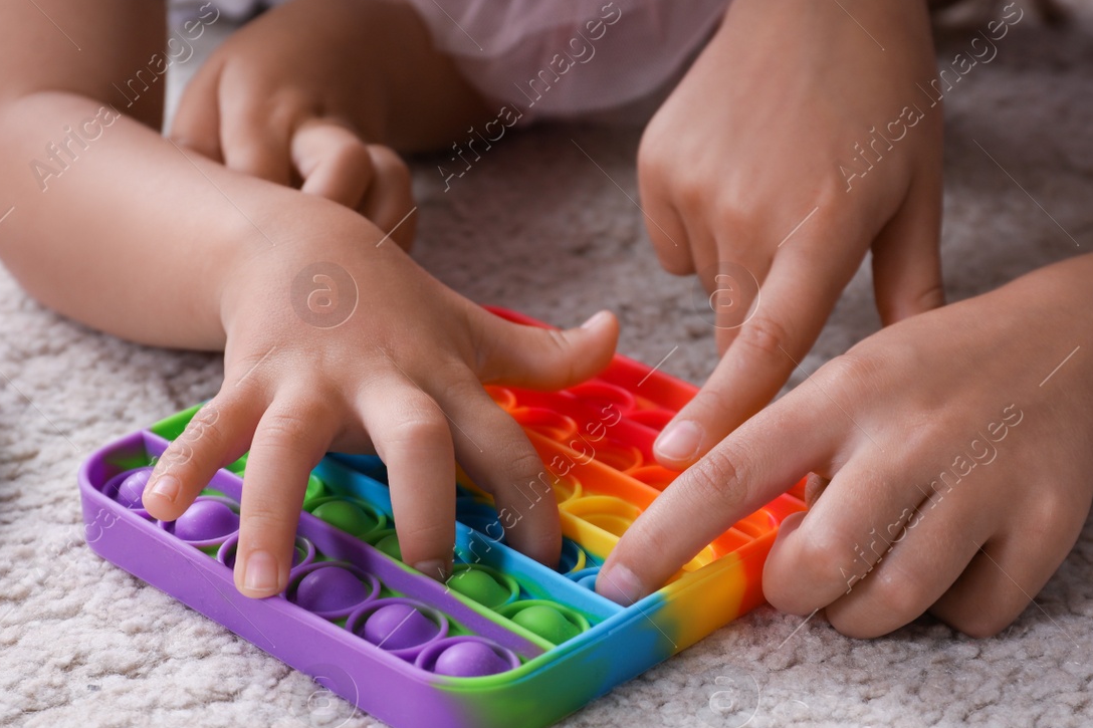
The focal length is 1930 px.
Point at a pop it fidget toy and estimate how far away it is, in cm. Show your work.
Position in the image: (490, 594)
Edges: (104, 555), (760, 568)
Span in pixels = √((760 − 104)² + (568 − 555)²) = 656 px
Actual span ≈ 14.0 cm
Depth = focal length × actual span / span in pixels = 1930 × 14.0 / 656 = 41.2 cm
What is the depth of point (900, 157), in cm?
47.7
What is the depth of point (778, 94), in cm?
48.4
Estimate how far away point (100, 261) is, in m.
0.500
